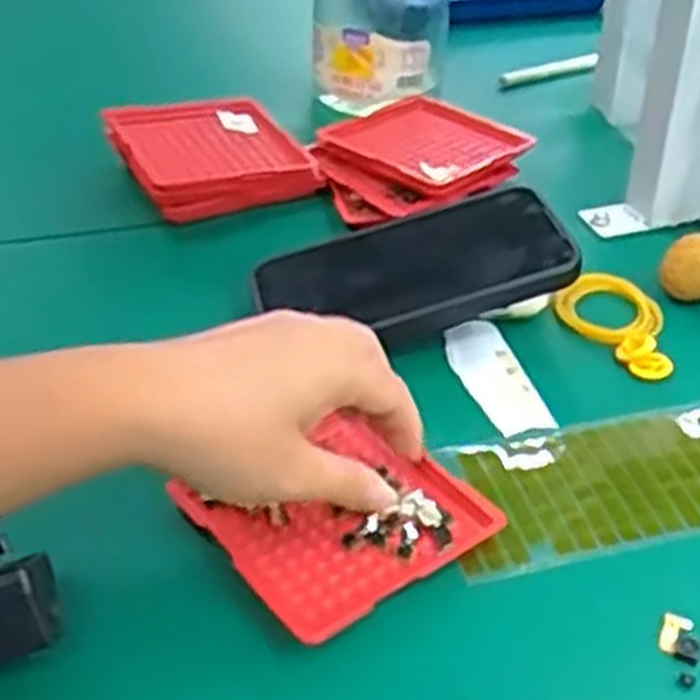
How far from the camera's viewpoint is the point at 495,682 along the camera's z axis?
0.37m

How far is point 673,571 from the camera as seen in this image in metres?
0.41

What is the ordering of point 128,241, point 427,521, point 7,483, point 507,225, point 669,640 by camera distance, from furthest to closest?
1. point 128,241
2. point 507,225
3. point 427,521
4. point 669,640
5. point 7,483

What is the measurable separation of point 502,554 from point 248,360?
13.1cm

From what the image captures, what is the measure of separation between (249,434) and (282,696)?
90mm

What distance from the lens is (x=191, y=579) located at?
0.40m

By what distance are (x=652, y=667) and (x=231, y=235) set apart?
1.091ft

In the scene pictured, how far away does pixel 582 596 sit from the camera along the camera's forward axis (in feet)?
1.32

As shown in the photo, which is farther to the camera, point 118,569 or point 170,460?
point 118,569

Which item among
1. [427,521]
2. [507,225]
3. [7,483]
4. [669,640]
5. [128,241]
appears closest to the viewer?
[7,483]

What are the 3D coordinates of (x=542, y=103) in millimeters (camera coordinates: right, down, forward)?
(140, -179, 742)

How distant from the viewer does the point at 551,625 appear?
0.39 m

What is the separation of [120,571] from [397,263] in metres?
0.21

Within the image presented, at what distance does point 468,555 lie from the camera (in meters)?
0.41

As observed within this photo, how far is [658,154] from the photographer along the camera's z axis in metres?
0.59

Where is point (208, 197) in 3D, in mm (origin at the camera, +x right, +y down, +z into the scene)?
(-80, -86, 587)

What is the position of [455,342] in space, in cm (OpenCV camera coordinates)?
(5.3, -0.4, 51.8)

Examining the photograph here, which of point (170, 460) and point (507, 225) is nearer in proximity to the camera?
point (170, 460)

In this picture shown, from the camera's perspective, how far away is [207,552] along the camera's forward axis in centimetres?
40.8

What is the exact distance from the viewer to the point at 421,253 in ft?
1.75

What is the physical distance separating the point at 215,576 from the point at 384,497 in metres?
0.07

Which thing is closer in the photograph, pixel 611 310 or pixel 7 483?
pixel 7 483

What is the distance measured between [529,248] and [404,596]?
197 millimetres
